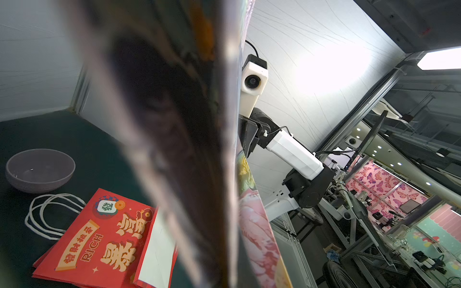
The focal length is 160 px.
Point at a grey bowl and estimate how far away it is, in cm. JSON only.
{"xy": [39, 169], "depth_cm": 41.4}
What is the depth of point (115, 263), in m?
0.069
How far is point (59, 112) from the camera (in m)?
0.629
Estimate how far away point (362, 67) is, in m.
0.642
